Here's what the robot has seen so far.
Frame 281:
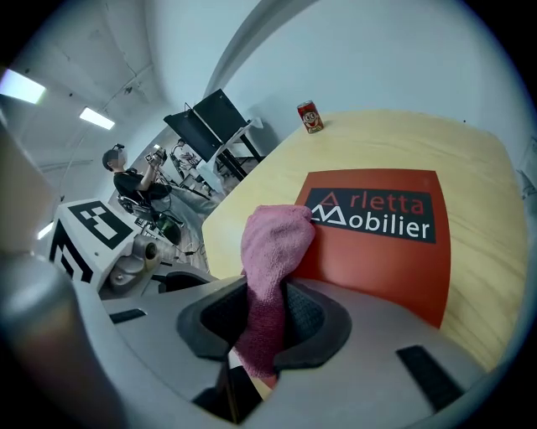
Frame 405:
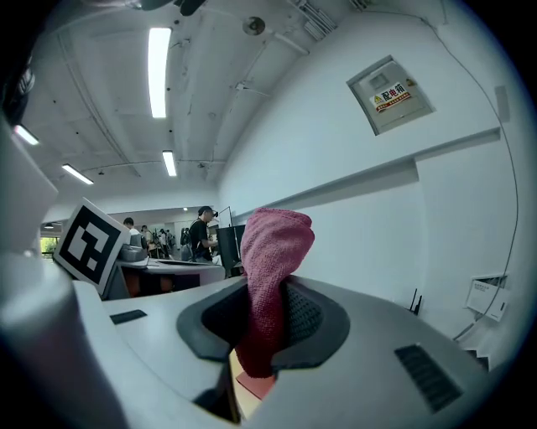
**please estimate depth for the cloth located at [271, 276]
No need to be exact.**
Maybe 8 centimetres.

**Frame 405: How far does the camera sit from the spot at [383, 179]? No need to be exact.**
Looks like 74 centimetres.

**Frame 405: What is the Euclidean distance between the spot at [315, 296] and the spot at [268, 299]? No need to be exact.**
Somewhere around 3 centimetres.

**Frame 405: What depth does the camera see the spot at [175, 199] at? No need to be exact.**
I'd say 366 centimetres.

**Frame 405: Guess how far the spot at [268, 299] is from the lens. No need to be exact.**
Roughly 7 centimetres.

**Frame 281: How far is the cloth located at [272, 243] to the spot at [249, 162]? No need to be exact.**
267 centimetres

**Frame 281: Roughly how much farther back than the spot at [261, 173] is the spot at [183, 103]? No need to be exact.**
About 155 centimetres further away.

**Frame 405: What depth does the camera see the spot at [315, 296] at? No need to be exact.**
Maybe 6 centimetres.

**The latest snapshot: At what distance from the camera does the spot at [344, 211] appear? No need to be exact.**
It's about 104 centimetres away.

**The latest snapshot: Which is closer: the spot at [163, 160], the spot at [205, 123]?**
The spot at [205, 123] is the nearer one.

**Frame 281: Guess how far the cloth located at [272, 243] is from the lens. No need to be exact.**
About 10 centimetres from the camera.

